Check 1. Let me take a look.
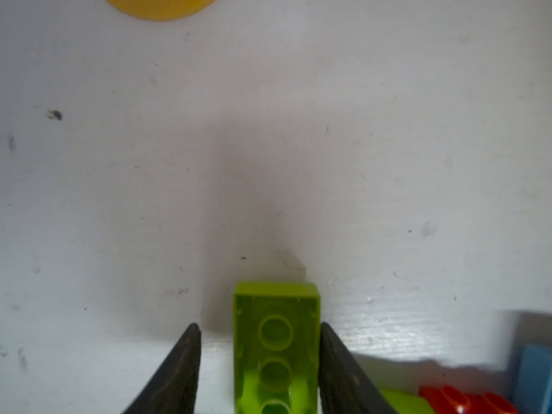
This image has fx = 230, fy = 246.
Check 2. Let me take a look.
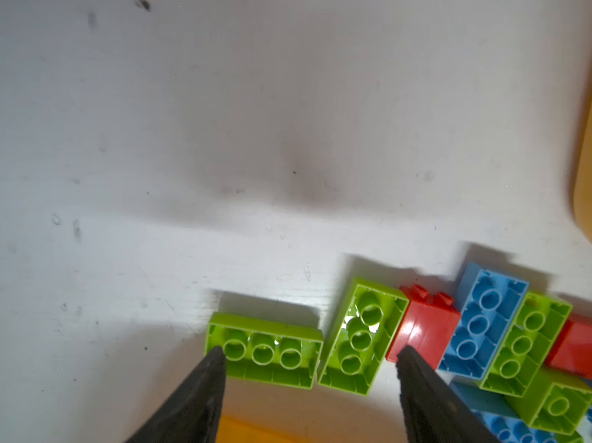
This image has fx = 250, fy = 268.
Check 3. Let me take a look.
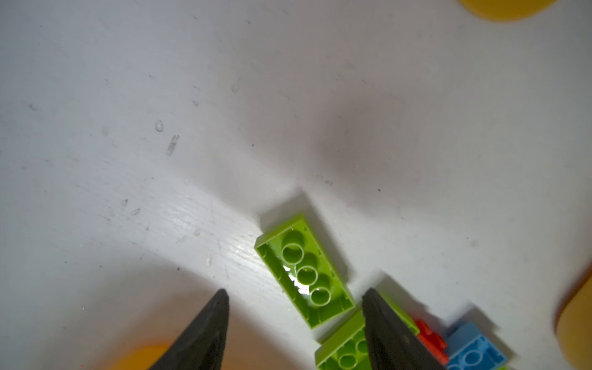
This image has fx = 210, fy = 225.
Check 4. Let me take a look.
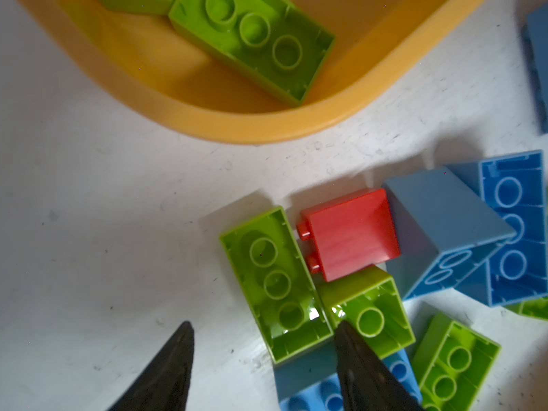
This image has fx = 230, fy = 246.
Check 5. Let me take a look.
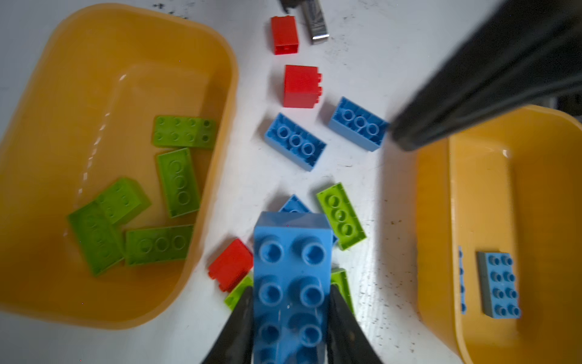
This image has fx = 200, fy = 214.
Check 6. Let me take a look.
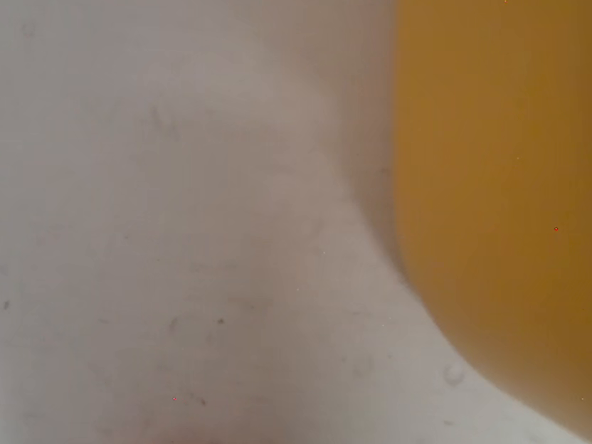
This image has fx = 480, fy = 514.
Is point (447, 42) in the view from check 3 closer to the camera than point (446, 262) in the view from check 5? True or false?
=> True
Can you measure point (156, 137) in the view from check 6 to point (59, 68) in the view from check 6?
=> About 0.9 inches
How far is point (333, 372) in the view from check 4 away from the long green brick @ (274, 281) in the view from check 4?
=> About 1.9 inches
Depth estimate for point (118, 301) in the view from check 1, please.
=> About 3.9 inches
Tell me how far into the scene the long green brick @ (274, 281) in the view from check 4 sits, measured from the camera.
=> About 4.4 inches
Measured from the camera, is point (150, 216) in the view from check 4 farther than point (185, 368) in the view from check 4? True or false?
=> True
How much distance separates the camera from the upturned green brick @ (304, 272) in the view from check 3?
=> About 4.9 inches
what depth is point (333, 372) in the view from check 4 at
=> About 4.3 inches
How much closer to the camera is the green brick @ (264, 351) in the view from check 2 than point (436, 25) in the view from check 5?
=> 5.7 inches
